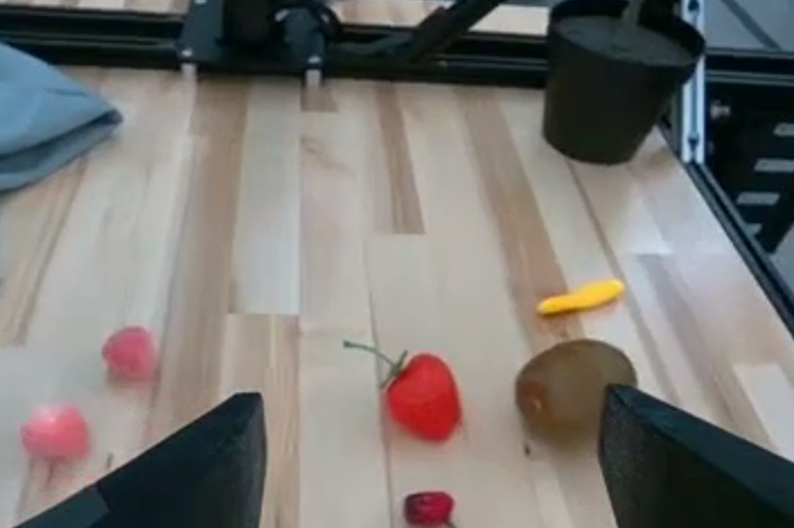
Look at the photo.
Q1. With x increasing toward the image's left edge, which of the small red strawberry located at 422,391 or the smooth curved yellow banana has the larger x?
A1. The small red strawberry.

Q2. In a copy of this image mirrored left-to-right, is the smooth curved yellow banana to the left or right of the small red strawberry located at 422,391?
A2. Left.

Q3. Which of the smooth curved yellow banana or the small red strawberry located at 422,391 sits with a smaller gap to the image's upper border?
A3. The smooth curved yellow banana.

